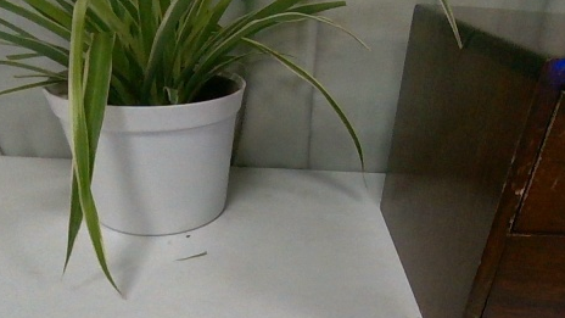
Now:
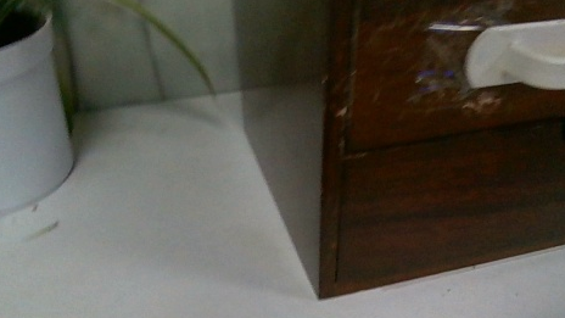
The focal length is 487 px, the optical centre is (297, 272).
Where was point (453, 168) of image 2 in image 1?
out of view
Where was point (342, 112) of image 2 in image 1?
[520, 192]
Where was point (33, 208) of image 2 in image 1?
[187, 236]
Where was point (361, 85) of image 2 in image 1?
[544, 171]
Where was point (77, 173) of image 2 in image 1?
[226, 215]
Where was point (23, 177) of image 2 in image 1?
[187, 208]
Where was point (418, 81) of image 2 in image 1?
out of view
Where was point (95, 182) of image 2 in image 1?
[242, 225]
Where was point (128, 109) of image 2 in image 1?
[276, 170]
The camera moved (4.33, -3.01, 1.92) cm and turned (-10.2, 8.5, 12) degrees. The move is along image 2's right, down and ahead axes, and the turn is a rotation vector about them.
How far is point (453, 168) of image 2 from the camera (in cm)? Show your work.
In image 1: out of view, so can't triangulate
Estimated depth ≈ 28.6 cm
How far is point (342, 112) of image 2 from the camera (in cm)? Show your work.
In image 1: (520, 192)
Lens distortion: small
Without the rotation = (520, 192) rotated by (10.2, -8.5, -12) degrees = (417, 68)
Disparity in x = 417 - 342 = 75 px
Pixels from centre = 417 - 297 = 120 px
Depth = (focal length × move right - pixels from centre × move ahead) / disparity = (487 × 4.33 - 120 × 1.92) / 75 = (2108.71 - 230.4) / 75 = 1878.31 / 75 = 25.0 cm
